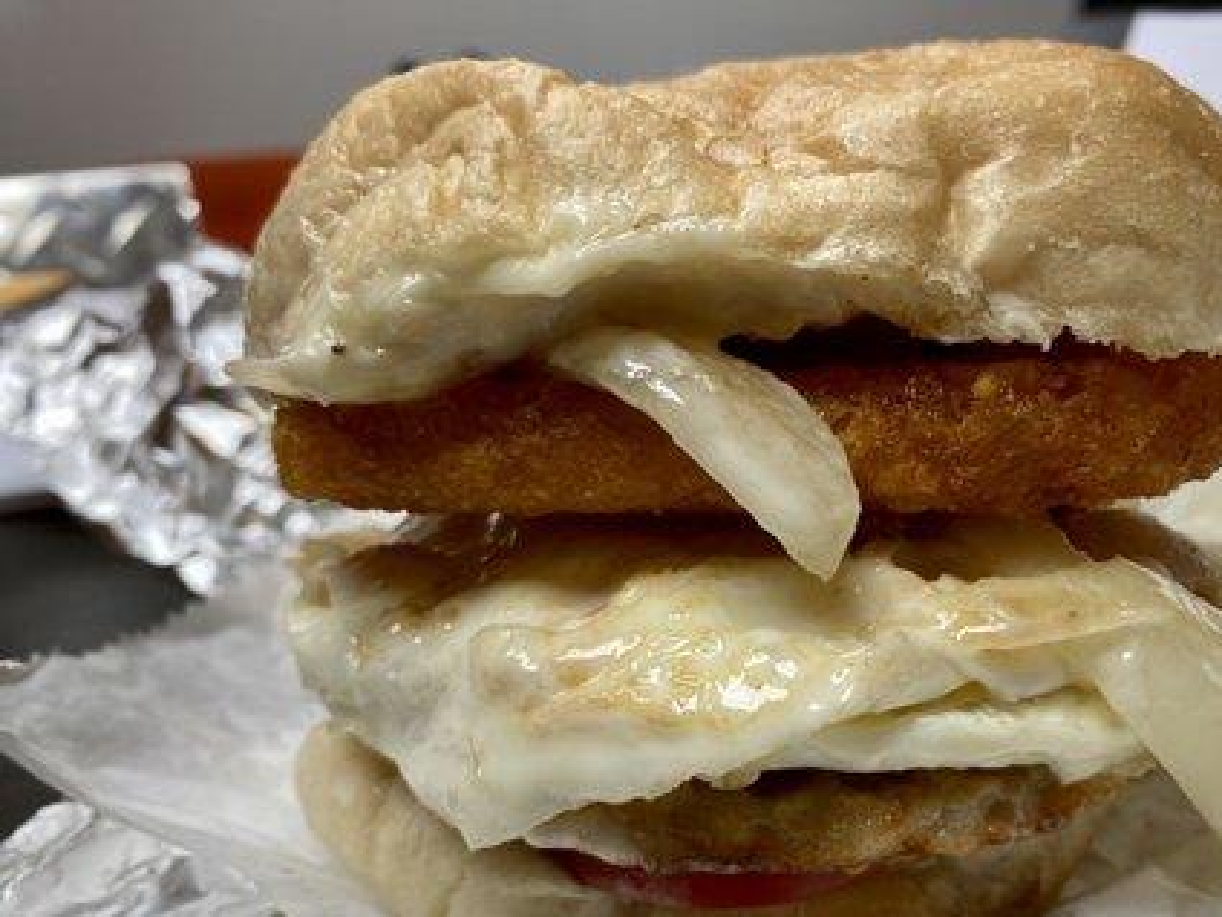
[request] Less than 480 mm from the camera: is that where the hash brown patty located at 845,382 is?
[reply] yes
[request] what is distance of the sausage patty located at 834,817 to the camera
I need it in mm. A rough figure will do. Number only.
[reply] 255
[request] Report the depth value at the golden brown bun crust located at 768,214. I need it in mm. A rough figure will do. Number only.
[reply] 242
[request] Would you say the spot at 736,134 sits under 500 mm away from the camera?
[reply] yes
[request] What depth does the camera see the spot at 935,537 at? I need it in mm. A rough figure will do. Number only.
[reply] 264
[request] How far back from the lens is the spot at 488,774? I need it in mm. A rough figure will do. Number only.
[reply] 249
[request] What's the depth of the spot at 955,684 in this frame? I need it in mm. A rough figure will do. Number only.
[reply] 245
